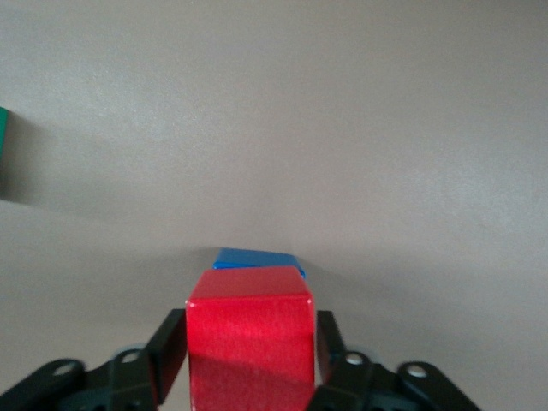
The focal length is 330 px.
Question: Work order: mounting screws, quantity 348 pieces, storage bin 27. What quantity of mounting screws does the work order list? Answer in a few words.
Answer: 348 pieces

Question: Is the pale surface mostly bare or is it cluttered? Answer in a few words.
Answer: Mostly bare

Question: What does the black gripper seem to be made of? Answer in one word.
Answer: Plastic

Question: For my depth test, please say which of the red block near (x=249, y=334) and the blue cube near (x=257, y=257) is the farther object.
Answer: The blue cube.

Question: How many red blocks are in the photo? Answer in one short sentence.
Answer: There is one red block.

